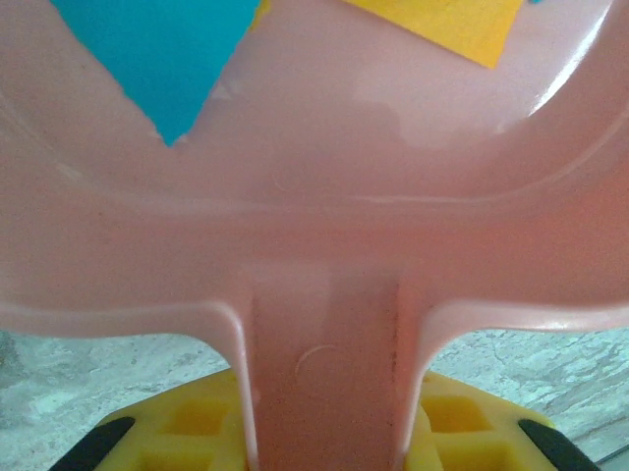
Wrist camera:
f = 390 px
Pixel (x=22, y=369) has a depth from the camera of 118 millimeters.
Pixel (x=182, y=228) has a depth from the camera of 72 millimeters.
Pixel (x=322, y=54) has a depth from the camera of 72 millimeters.
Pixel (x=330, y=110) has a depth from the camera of 76 millimeters.
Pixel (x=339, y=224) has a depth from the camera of 75 millimeters.
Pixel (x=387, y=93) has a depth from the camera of 76 millimeters.
